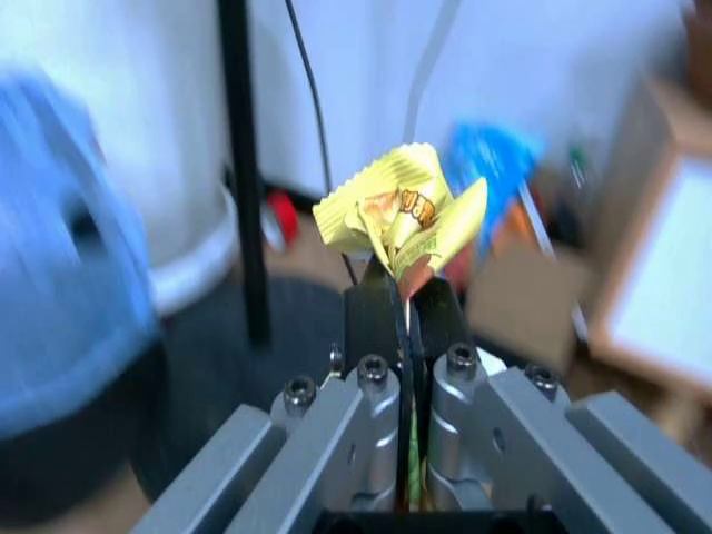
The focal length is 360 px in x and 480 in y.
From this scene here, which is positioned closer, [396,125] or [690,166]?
[690,166]

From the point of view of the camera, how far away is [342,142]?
87.3 cm

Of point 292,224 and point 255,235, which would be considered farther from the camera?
point 292,224

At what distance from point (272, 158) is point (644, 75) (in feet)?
2.61

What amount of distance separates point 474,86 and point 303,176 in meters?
0.45

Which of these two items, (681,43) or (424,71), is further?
(424,71)

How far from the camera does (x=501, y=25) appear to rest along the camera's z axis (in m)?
0.66

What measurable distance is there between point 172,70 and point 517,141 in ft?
1.78

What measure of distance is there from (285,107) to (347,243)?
0.83m

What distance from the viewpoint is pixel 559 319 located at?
506 millimetres

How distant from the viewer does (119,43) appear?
1.553 feet

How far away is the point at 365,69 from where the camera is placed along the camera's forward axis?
0.79m

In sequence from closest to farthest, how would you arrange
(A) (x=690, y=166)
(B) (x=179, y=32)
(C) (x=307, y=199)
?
1. (A) (x=690, y=166)
2. (B) (x=179, y=32)
3. (C) (x=307, y=199)

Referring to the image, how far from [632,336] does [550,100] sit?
0.37 metres

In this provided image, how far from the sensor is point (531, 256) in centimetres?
49.9

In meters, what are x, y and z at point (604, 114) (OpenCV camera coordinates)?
(0.444, -0.210, 0.636)

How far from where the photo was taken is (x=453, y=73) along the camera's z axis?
72.2 cm

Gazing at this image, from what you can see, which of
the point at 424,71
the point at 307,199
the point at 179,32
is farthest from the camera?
the point at 307,199

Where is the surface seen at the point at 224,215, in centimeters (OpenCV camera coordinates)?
(-25.6, -8.3, 71.4)

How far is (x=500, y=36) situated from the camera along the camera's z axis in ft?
2.18

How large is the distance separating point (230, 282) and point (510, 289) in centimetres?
52.2

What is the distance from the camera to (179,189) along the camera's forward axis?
0.60 meters

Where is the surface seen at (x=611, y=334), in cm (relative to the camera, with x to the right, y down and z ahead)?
(33.4, 6.1, 46.6)
